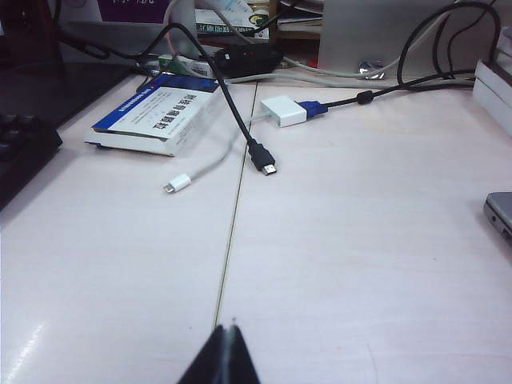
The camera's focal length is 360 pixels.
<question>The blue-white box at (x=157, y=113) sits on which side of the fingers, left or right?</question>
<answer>left</answer>
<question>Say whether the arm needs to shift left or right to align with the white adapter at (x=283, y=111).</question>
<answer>right</answer>
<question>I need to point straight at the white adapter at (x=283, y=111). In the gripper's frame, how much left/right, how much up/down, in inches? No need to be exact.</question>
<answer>right: 1 in, down: 2 in</answer>
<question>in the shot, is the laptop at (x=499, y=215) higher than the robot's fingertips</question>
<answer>yes</answer>
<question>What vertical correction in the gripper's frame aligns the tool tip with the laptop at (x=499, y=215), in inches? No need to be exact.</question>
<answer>down: 3 in</answer>
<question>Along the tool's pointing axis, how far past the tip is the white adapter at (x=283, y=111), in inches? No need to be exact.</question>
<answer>around 15 in</answer>
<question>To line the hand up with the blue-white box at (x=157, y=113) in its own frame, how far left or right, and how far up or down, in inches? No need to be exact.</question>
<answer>left: 5 in, down: 2 in</answer>
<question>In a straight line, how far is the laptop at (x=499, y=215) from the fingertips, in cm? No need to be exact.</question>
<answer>around 29 cm</answer>
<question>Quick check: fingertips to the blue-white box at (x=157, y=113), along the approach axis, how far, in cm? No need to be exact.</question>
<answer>around 36 cm</answer>
